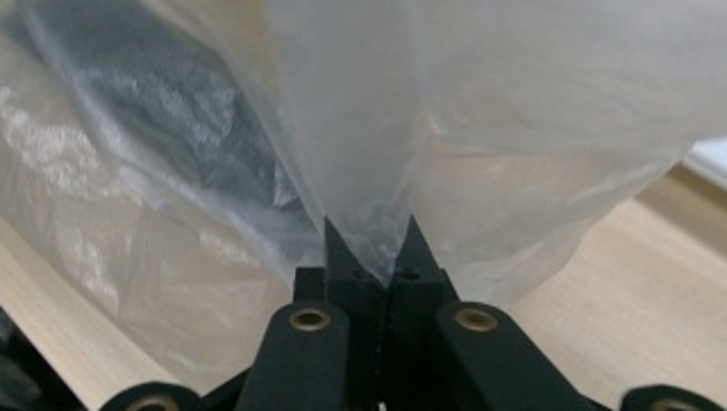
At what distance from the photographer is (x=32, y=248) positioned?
0.220 metres

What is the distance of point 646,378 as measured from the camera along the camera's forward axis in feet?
0.598

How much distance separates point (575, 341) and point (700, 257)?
59mm

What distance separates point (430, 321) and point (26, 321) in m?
0.210

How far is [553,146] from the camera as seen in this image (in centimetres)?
19.8

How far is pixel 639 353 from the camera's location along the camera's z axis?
7.31 inches

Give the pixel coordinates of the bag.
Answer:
(375, 223)

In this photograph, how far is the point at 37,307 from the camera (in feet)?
0.686

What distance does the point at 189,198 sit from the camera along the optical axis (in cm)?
19.8

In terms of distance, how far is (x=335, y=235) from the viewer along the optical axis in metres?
0.094

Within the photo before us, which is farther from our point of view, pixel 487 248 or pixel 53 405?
pixel 53 405

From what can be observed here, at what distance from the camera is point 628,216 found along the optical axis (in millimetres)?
207

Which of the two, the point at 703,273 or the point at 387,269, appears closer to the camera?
the point at 387,269

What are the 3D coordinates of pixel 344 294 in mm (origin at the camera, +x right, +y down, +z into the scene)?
(-3, 14, 80)

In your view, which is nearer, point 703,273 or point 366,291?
point 366,291

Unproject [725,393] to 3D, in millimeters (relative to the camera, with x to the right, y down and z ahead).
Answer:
(123, 65, 179)

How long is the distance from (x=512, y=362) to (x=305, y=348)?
2.6 cm

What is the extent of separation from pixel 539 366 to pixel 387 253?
34 millimetres
